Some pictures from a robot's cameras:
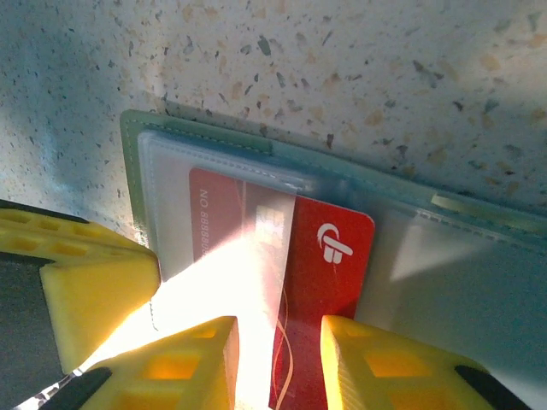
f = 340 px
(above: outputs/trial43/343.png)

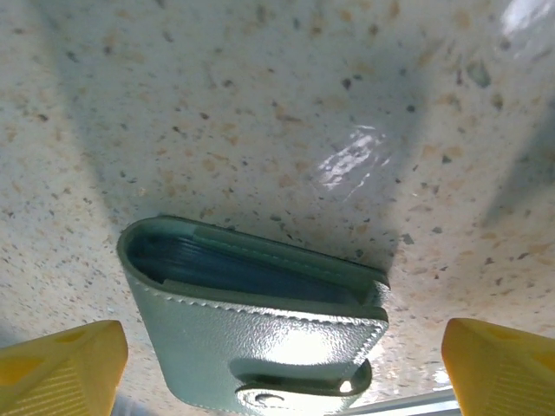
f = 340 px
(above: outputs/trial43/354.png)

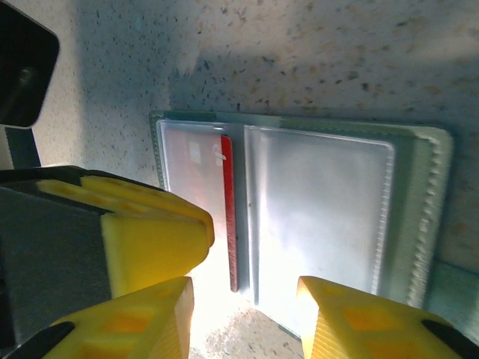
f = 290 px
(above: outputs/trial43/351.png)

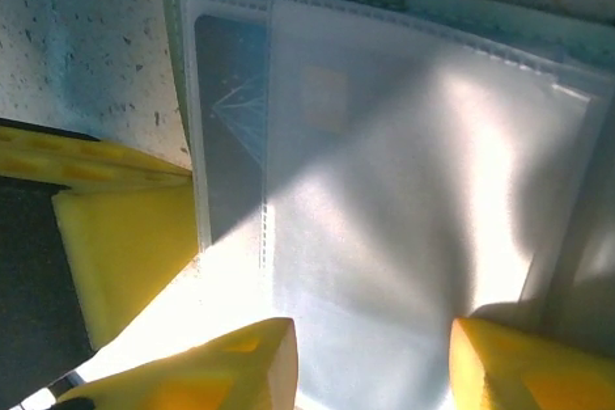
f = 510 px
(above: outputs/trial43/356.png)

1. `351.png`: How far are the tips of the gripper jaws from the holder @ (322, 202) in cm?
4.2 centimetres away.
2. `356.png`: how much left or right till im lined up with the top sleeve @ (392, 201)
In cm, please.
That's 0.3 centimetres to the right.
